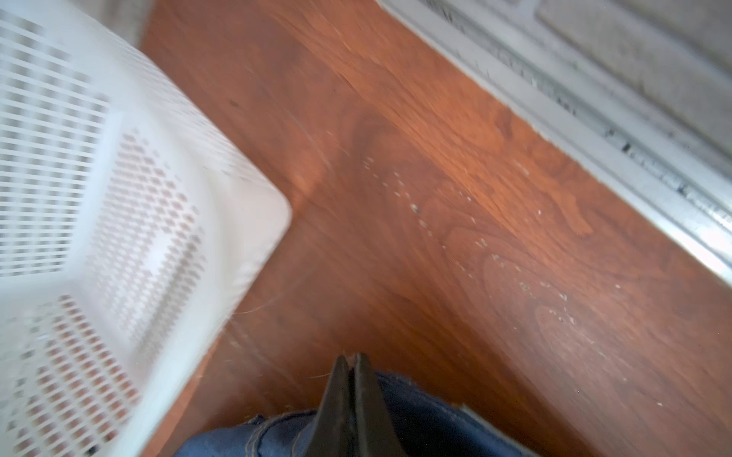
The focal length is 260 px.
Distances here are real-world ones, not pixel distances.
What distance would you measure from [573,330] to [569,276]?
0.03 meters

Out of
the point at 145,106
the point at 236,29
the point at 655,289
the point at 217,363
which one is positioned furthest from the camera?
the point at 217,363

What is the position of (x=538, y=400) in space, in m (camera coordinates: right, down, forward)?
(0.114, 0.101, 0.155)

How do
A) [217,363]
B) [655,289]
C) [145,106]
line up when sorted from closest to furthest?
[145,106] → [655,289] → [217,363]

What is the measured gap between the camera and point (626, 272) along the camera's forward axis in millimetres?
132

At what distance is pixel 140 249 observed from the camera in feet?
0.85

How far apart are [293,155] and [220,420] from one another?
265 mm

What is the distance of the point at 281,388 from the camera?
228 mm

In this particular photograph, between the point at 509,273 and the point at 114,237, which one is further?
the point at 114,237

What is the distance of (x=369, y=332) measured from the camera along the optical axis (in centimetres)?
18.9

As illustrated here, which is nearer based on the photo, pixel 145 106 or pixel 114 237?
pixel 145 106

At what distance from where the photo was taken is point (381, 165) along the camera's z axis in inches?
6.65

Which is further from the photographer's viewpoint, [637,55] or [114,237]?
[114,237]

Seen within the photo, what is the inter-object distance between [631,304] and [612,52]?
127 mm

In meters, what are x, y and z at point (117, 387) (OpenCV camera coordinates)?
(-0.247, 0.164, 0.272)

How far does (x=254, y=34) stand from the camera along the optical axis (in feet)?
0.62

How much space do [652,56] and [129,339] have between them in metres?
0.48

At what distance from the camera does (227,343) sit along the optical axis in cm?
24.4

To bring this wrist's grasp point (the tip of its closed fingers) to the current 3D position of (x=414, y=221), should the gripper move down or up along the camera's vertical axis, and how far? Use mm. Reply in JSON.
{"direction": "up", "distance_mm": 52}

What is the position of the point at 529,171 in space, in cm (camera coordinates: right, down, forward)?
(9.8, -2.7, 14.1)

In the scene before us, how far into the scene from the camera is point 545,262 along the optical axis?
5.68 inches

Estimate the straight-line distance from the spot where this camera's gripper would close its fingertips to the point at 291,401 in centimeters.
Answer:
17.1

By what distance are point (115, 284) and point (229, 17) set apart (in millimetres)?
286

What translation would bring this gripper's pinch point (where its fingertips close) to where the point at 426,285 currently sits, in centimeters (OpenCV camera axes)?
(5.0, -1.1, 7.5)

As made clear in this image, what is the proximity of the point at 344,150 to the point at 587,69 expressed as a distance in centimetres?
16.0

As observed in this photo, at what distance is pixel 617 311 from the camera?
0.14m

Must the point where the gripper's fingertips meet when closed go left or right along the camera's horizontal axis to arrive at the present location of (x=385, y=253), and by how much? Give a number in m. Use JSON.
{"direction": "right", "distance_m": 0.025}
